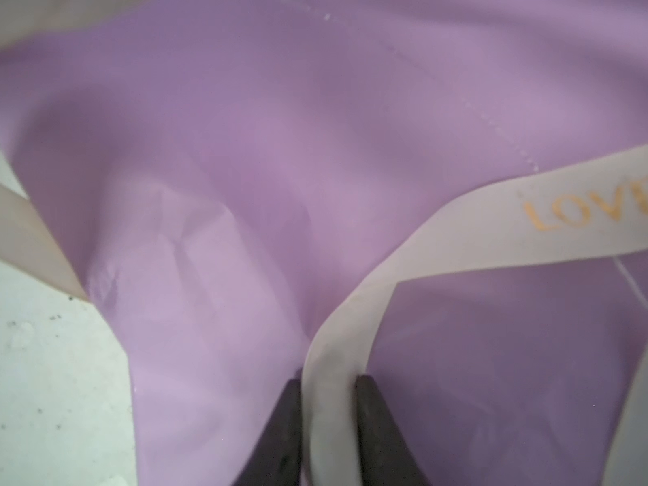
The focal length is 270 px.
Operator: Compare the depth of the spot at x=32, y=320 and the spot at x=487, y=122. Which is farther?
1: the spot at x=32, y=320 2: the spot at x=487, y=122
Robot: 1
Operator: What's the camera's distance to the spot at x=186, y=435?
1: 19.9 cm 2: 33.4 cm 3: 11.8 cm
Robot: 3
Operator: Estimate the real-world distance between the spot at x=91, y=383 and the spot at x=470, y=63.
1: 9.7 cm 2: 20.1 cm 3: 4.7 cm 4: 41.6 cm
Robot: 2
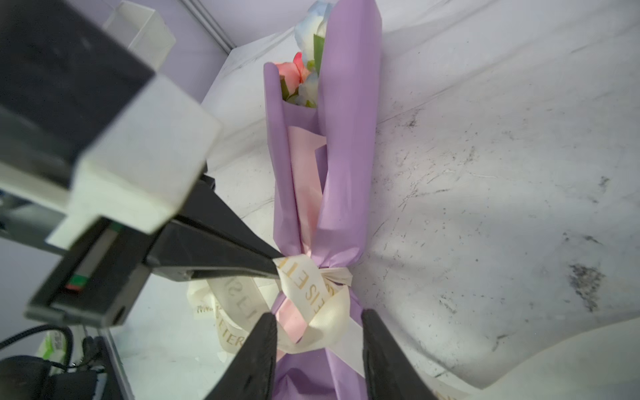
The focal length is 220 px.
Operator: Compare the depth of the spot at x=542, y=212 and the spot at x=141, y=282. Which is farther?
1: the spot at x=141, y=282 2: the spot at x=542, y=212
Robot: 2
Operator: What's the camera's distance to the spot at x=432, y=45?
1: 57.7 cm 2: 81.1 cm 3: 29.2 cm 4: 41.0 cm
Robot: 3
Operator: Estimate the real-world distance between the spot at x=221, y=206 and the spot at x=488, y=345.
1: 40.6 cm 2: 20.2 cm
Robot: 2
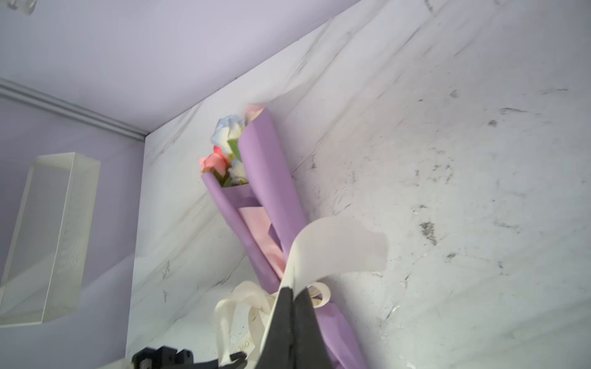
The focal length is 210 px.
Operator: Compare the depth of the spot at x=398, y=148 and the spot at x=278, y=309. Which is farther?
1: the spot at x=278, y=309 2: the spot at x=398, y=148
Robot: 2
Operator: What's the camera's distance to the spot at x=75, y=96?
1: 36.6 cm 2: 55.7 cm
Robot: 2
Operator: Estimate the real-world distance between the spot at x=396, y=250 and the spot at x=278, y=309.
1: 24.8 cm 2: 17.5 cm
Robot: 1
